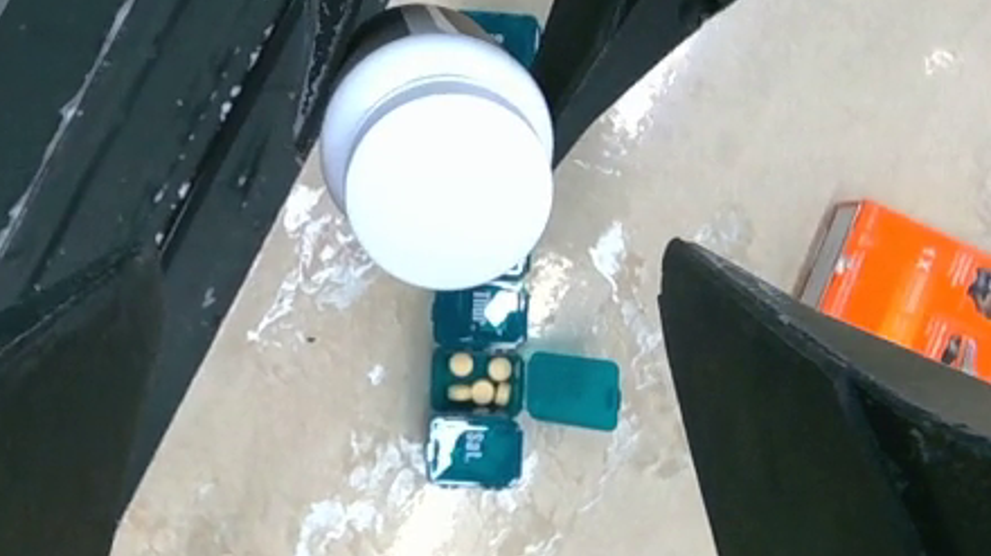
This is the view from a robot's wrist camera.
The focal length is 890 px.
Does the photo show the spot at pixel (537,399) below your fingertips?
yes
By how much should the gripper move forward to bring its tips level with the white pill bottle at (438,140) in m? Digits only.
0.024
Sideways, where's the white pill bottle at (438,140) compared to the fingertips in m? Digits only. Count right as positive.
0.005
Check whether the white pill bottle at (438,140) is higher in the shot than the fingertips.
yes
